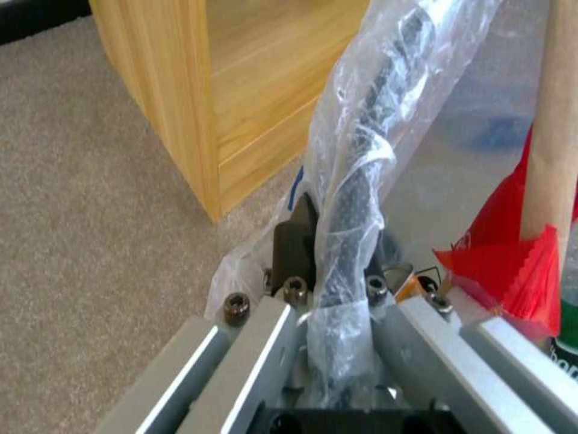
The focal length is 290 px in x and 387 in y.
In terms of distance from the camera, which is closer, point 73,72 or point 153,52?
point 153,52

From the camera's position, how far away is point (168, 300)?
16.49 inches

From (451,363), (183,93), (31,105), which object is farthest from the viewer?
(31,105)

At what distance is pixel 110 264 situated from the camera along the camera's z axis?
0.430 meters

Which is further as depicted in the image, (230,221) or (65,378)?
(230,221)

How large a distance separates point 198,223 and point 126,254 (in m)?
0.112

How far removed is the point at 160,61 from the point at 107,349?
0.936 ft

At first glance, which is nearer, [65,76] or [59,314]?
[59,314]

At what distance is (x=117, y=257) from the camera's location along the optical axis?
0.436 m

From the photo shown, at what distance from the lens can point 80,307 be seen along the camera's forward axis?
397mm

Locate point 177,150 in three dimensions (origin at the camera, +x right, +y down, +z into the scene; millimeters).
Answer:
(-175, -82, 469)

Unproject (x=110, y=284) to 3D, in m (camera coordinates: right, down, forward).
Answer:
(-0.253, 0.071, 0.417)

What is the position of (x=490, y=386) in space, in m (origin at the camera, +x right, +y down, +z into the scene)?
(0.045, 0.028, 0.064)

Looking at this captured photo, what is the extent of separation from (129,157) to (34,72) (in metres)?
0.267

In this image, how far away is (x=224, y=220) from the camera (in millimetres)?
491

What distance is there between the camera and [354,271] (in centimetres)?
9.9

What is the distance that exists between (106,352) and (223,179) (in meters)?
0.230

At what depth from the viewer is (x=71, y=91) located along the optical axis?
1.878 feet

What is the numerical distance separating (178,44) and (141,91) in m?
0.220

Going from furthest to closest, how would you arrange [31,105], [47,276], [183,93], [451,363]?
[31,105] → [47,276] → [183,93] → [451,363]

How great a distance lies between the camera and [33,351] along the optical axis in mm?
365

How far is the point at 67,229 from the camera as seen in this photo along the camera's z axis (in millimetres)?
444

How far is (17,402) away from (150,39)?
0.358m
